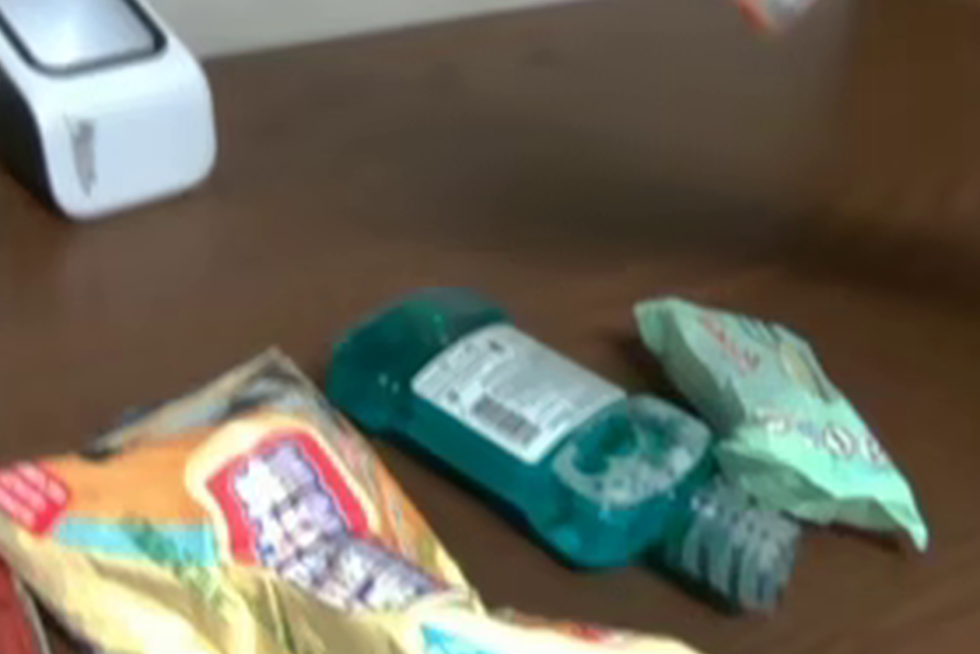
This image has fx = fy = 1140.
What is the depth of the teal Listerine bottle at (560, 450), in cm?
39.2
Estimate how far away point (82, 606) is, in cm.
31.6
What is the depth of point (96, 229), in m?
0.53
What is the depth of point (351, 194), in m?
0.58
